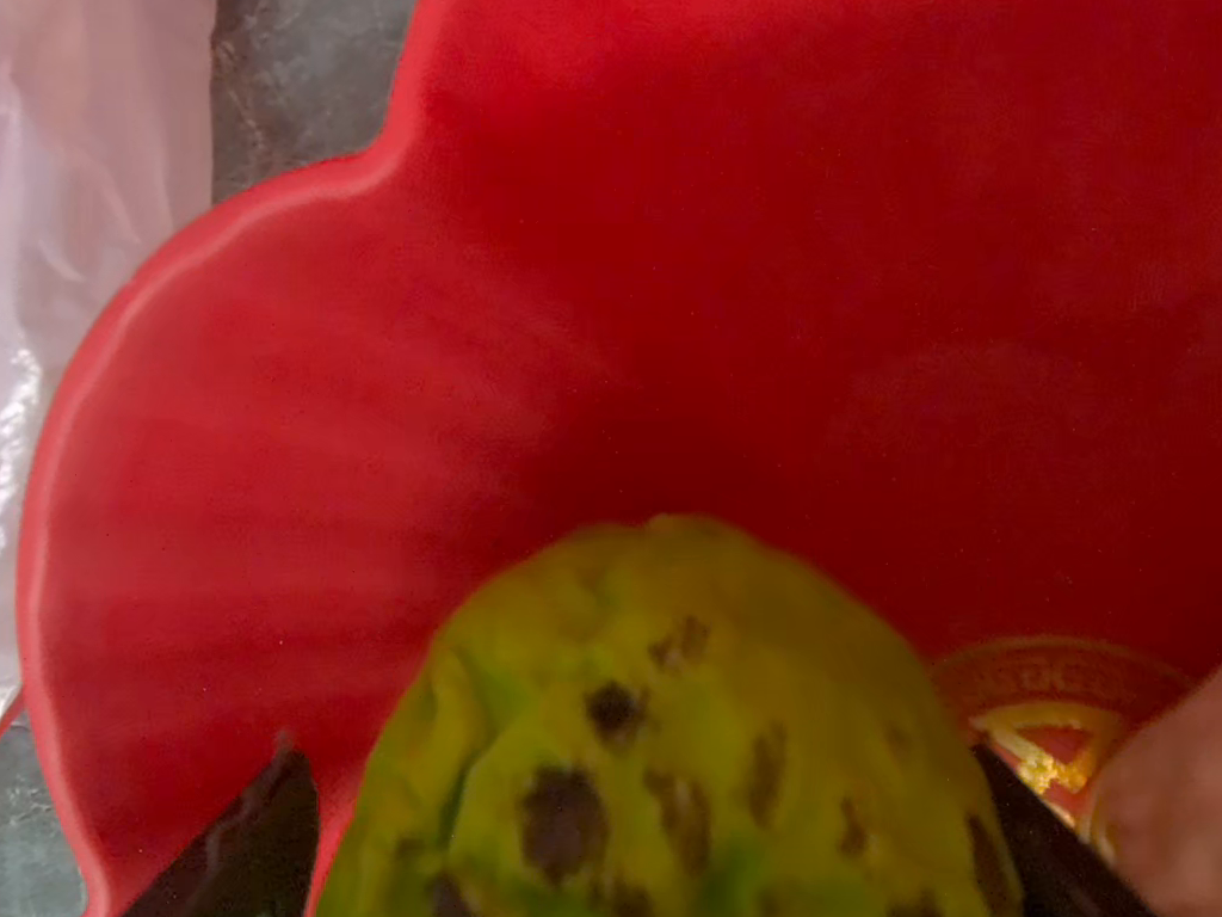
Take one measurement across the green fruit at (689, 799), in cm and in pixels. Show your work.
Real span ≈ 5.8 cm
Endpoints: (356, 799), (992, 799)
Span in pixels = 992 - 356 = 636 px
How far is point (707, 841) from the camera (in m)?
0.063
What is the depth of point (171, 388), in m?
0.086
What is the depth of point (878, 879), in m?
0.063
